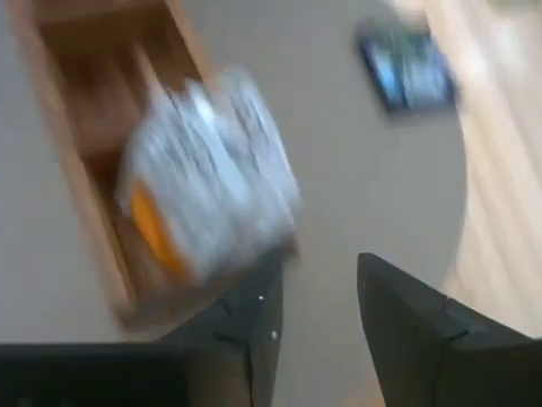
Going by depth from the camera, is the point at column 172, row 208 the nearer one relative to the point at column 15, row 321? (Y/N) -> Y
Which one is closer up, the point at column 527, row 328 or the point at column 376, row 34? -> point at column 527, row 328
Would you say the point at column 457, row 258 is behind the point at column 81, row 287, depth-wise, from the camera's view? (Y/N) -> Y
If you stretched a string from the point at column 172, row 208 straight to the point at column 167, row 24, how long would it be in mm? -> 115
